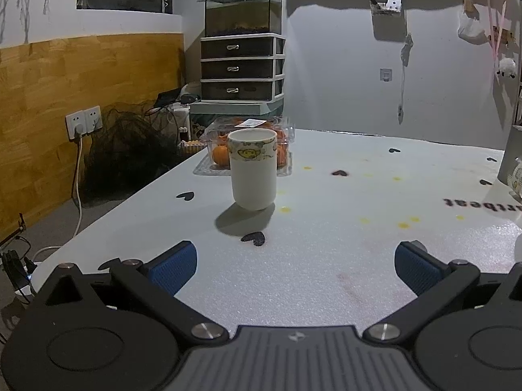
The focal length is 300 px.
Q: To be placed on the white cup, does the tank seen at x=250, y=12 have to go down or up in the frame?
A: down
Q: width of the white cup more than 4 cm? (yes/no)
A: yes
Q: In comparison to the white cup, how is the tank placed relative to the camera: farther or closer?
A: farther
